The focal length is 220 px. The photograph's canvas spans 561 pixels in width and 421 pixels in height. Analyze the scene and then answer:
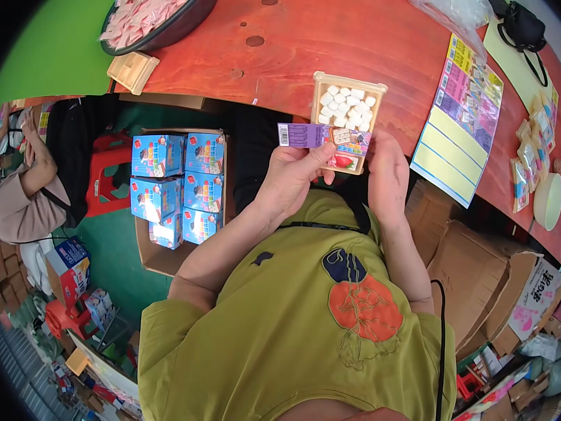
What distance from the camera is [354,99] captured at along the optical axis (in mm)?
204

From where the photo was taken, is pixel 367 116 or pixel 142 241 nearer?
pixel 367 116

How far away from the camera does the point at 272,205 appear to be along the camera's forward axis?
277 mm

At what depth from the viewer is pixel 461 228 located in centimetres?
57.5

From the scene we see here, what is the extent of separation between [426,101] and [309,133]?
23.5cm

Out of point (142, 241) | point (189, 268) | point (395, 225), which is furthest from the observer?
point (142, 241)

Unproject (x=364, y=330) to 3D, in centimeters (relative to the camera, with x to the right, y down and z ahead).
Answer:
(8.4, 12.3, 18.3)

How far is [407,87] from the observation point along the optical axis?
271 mm

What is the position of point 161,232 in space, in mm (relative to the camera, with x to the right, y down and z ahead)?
(-526, 90, 839)

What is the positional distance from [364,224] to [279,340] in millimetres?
250

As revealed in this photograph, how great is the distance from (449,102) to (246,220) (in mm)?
407

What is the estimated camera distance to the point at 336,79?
193 mm

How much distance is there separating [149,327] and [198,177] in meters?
0.643

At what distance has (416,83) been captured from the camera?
26.6 cm

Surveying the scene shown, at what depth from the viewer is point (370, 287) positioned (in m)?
0.236

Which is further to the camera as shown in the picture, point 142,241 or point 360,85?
point 142,241

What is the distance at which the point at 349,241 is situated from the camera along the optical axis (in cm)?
30.1

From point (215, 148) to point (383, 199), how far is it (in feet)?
2.042

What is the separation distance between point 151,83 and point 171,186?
0.437m

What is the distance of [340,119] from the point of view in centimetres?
22.8

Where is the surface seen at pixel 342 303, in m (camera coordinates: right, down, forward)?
(0.067, 0.101, 0.213)

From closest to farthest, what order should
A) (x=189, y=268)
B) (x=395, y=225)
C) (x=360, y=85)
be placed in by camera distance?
(x=360, y=85) → (x=395, y=225) → (x=189, y=268)

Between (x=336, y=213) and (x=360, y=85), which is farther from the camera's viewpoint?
(x=336, y=213)
